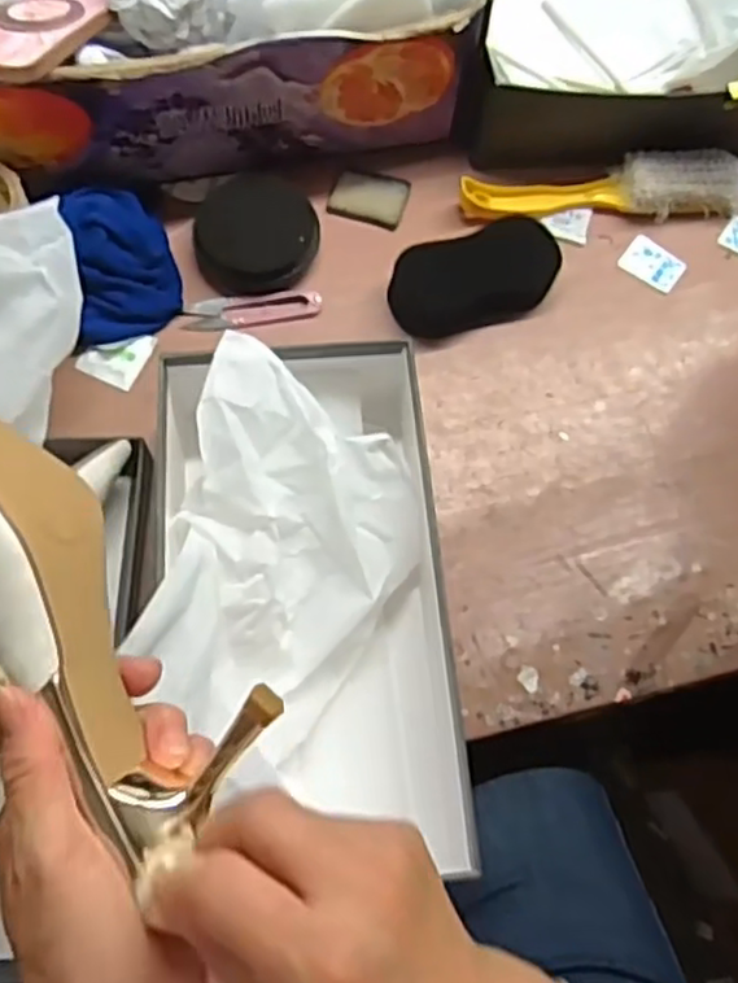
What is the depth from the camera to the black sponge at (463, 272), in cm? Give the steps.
Edge pixels: (388, 306), (562, 253)
Physical size across the view ~ 13.6 cm
Apparent size = sqrt((562 - 388)**2 + (306 - 253)**2) = 182 px
Focal length ~ 860 px
Distance from the camera = focal length * physical size / apparent size = 860 * 13.6 / 182 = 64.3 cm
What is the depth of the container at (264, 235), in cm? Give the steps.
Edge pixels: (192, 235), (321, 236)
Physical size across the view ~ 9.8 cm
Apparent size = sqrt((321 - 192)**2 + (236 - 235)**2) = 129 px
Distance from the camera = focal length * physical size / apparent size = 860 * 9.8 / 129 = 65.3 cm
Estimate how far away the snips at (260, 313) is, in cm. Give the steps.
Edge pixels: (180, 316), (322, 305)
Physical size across the view ~ 10.6 cm
Apparent size = sqrt((322 - 180)**2 + (316 - 305)**2) = 142 px
Distance from the camera = focal length * physical size / apparent size = 860 * 10.6 / 142 = 64.2 cm
